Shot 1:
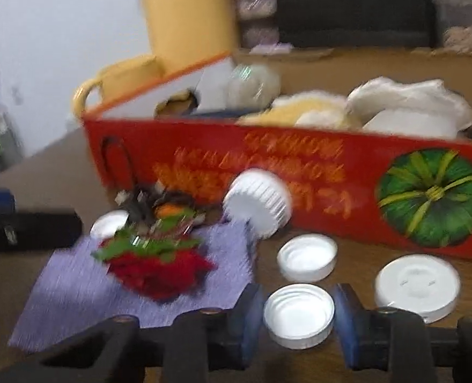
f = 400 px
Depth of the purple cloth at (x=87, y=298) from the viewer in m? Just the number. 0.202
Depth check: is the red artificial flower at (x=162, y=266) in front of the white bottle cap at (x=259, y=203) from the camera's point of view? Yes.
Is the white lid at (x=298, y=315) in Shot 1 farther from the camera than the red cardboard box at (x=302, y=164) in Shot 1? No.
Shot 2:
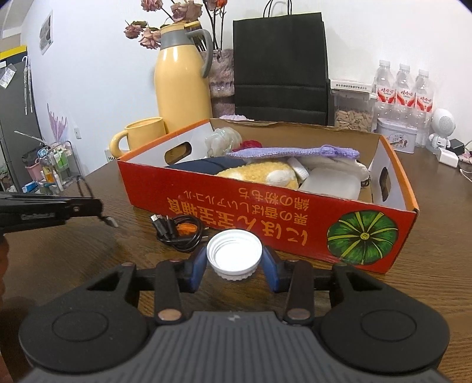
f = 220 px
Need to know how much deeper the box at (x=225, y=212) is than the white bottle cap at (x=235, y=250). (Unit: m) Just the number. 0.066
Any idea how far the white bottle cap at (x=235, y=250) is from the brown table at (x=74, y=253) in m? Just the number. 0.214
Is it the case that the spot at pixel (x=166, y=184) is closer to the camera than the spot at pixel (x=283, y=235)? No.
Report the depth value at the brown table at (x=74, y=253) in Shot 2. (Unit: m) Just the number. 0.212
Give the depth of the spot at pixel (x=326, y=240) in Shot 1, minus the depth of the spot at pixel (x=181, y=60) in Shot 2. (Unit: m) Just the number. -0.200
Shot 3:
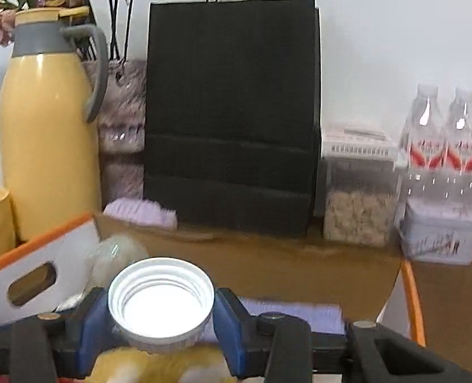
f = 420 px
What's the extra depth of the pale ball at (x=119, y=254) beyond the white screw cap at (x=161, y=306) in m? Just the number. 0.252
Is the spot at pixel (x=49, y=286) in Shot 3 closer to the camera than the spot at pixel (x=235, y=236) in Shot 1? No.
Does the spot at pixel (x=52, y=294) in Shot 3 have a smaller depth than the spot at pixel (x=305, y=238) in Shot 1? No.
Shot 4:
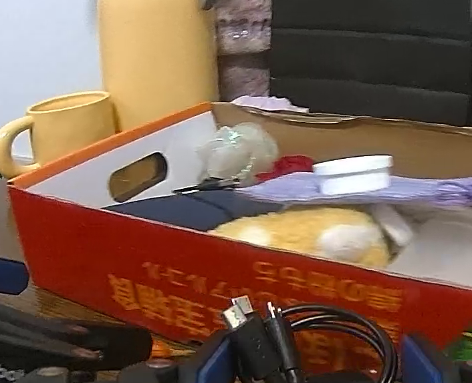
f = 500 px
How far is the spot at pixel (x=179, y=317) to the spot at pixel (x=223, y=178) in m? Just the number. 0.187
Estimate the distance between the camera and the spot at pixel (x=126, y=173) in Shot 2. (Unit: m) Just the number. 0.254
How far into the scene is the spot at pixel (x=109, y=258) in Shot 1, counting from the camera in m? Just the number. 0.195
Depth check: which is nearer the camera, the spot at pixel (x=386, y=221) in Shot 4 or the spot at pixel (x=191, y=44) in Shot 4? spot at pixel (x=386, y=221) in Shot 4
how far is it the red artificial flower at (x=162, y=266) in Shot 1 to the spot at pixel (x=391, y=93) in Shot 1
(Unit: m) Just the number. 0.195
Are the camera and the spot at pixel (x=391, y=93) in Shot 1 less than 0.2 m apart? No.
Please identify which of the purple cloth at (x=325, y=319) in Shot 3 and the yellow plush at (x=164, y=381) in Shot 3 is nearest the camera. yellow plush
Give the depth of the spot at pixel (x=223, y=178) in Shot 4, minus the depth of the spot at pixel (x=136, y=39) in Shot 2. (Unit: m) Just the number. -0.306
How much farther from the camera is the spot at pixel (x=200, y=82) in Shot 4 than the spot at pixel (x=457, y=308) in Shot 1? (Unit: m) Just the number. 0.397
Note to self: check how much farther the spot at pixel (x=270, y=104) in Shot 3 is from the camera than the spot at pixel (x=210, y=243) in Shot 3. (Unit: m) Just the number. 0.150
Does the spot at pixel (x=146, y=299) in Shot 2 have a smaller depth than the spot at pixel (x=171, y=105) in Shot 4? Yes.
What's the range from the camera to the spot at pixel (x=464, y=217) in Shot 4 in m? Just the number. 0.244
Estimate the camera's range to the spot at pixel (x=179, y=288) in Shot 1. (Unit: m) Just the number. 0.197
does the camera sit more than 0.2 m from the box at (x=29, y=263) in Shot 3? Yes.
